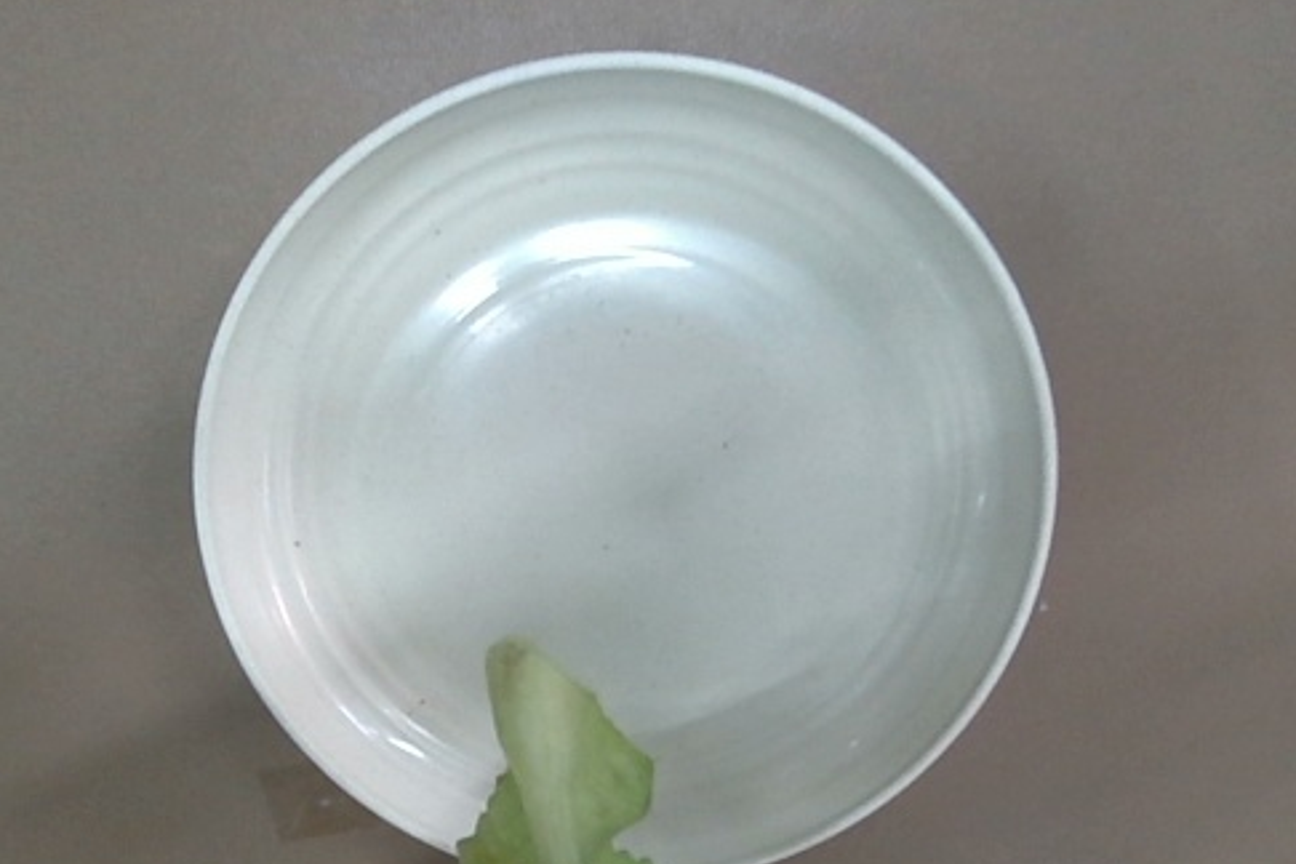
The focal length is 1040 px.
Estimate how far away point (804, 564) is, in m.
0.268
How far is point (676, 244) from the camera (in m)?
0.241
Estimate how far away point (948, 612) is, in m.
0.263
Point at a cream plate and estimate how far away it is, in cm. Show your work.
Pixel: (630, 366)
Endpoints: (200, 403), (1051, 517)
Span in the image = sqrt((1051 - 200)^2 + (517 - 403)^2) = 859 px
Real span ≈ 19.8 cm
Depth = focal length * real span / span in the image = 1040 * 19.8 / 859 = 24.0 cm
